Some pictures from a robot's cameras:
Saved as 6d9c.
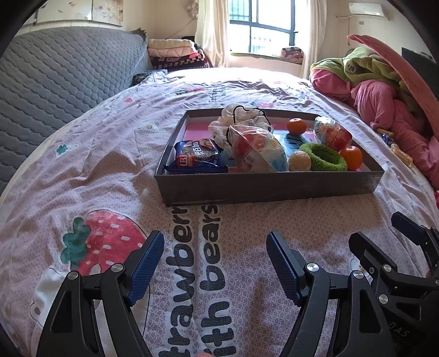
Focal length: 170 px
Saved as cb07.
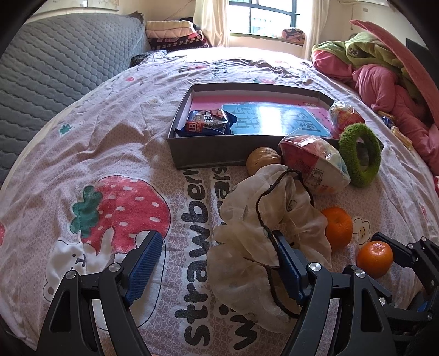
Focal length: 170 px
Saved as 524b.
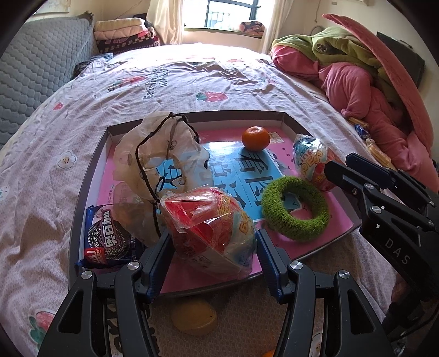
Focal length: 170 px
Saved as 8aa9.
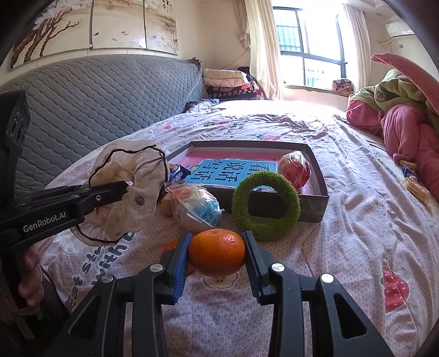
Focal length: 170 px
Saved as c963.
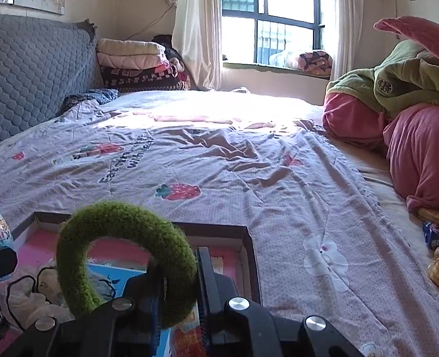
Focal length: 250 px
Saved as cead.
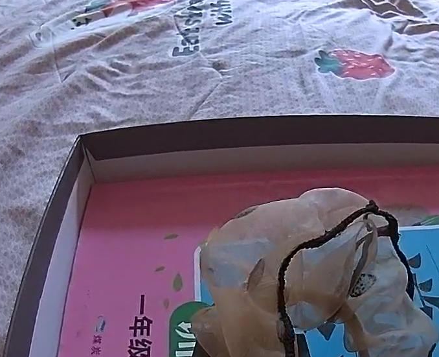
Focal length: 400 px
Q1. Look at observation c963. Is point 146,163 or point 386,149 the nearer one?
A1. point 146,163

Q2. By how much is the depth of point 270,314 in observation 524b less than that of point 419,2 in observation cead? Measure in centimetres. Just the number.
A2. 38.2

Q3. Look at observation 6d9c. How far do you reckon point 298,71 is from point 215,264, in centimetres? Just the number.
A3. 330.7

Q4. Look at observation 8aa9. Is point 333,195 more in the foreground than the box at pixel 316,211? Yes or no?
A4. no

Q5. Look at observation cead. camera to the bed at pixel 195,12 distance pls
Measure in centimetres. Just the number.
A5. 40.2

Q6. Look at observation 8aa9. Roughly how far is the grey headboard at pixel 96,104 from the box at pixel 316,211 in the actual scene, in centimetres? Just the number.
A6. 96.0

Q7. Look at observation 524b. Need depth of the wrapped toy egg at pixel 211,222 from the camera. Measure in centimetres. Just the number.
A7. 8.9

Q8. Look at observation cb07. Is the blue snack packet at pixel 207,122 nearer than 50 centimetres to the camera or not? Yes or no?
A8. yes

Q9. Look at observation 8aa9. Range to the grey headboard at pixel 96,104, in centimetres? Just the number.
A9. 59.7

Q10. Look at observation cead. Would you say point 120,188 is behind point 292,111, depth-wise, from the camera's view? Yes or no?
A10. no

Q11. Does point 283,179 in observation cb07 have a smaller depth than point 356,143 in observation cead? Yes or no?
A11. yes

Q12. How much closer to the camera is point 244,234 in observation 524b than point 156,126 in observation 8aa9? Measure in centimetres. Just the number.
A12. 67.8

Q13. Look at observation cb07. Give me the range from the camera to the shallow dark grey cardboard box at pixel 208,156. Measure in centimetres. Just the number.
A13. 17.3

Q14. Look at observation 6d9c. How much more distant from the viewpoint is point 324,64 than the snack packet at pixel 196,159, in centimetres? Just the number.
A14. 50.7

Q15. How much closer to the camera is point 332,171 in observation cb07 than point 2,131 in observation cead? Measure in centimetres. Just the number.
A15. 13.3

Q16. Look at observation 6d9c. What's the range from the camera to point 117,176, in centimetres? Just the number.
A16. 21.5

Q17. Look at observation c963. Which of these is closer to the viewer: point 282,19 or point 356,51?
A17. point 356,51

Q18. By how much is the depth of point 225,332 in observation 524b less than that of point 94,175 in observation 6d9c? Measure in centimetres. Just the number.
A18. 11.8

